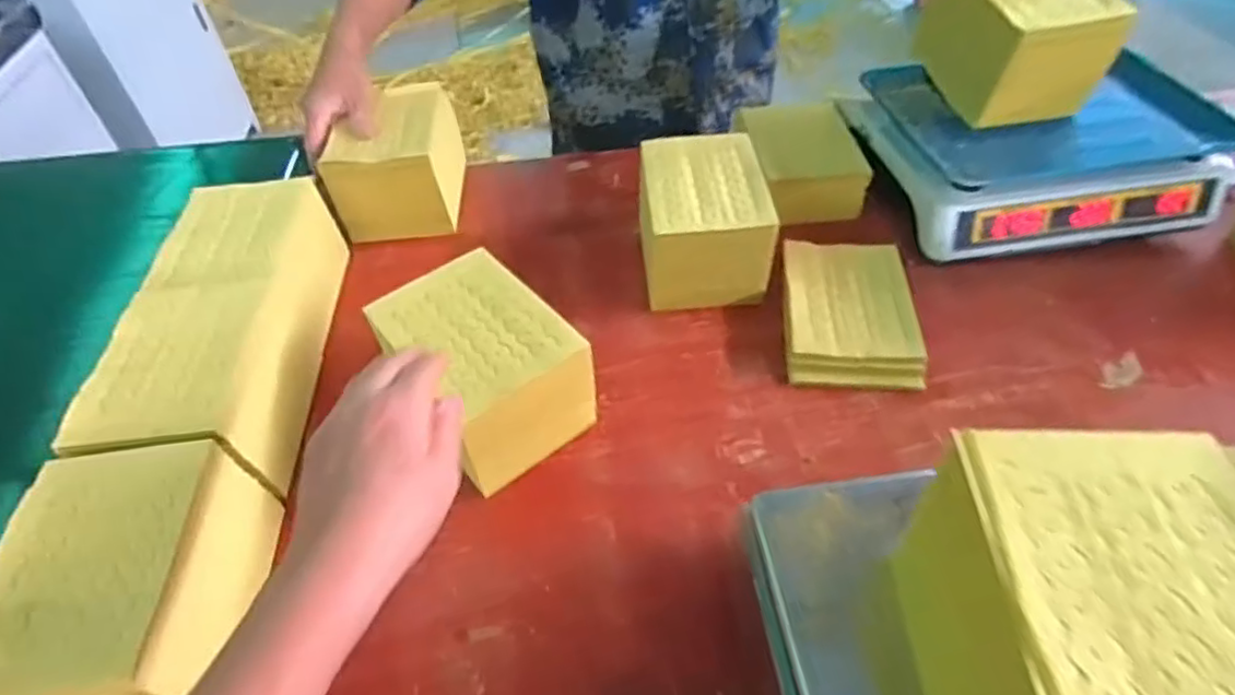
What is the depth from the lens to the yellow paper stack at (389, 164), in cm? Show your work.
Edge pixels: (391, 88), (391, 241)
Real span parallel to the image plane: about 17.9 cm
Apparent span = 241 - 88 = 153 px
Focal length: about 680 px
Distance = focal length * real span / apparent span = 680 * 17.9 / 153 = 79.6 cm
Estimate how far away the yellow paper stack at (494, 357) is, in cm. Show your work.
Edge pixels: (431, 271), (553, 453)
Real span parallel to the image plane: about 18.5 cm
Apparent span = sqrt((553 - 431)^2 + (453 - 271)^2) = 219 px
Distance = focal length * real span / apparent span = 680 * 18.5 / 219 = 57.4 cm
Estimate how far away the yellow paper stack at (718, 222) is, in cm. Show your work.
Edge pixels: (709, 134), (709, 307)
Real span parallel to the image plane: about 18.0 cm
Apparent span = 307 - 134 = 173 px
Distance = focal length * real span / apparent span = 680 * 18.0 / 173 = 70.8 cm
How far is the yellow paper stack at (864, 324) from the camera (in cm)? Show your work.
Edge pixels: (854, 244), (854, 387)
Real span parallel to the image plane: about 14.0 cm
Apparent span = 387 - 244 = 143 px
Distance = focal length * real span / apparent span = 680 * 14.0 / 143 = 66.6 cm
